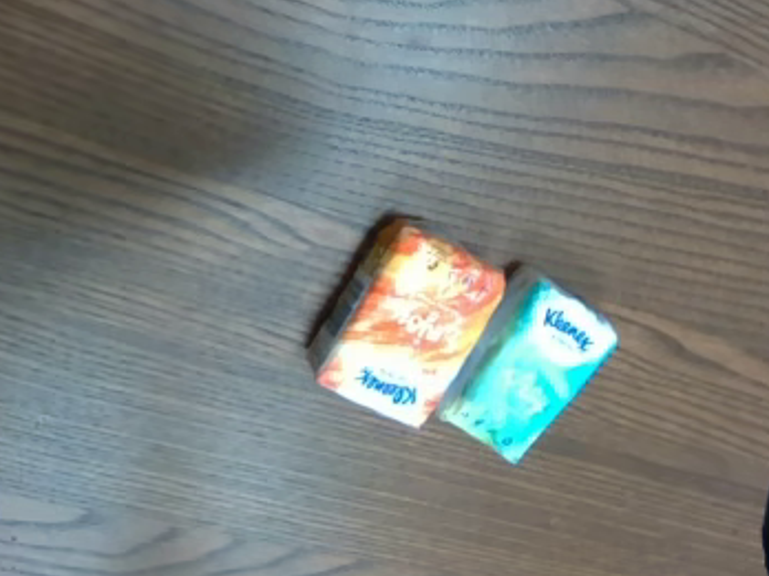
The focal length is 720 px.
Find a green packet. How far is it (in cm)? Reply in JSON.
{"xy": [546, 345], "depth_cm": 29.8}
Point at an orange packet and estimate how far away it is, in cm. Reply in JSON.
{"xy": [418, 299], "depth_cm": 28.4}
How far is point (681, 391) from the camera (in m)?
0.357
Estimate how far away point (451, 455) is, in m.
0.345
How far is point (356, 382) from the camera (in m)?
0.291
